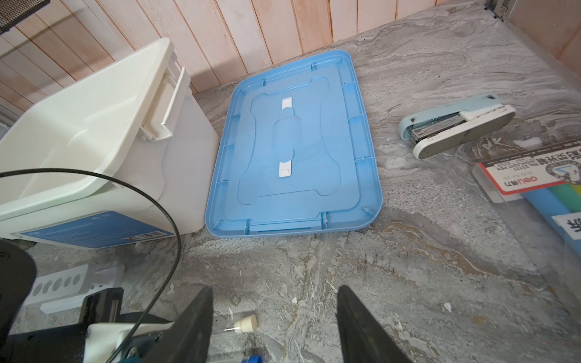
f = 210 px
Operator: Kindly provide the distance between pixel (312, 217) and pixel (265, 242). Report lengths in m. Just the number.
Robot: 0.070
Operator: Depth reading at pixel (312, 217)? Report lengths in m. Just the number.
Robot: 0.269
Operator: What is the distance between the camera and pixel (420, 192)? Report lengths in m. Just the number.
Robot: 0.255
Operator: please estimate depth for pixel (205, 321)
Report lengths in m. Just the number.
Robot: 0.081
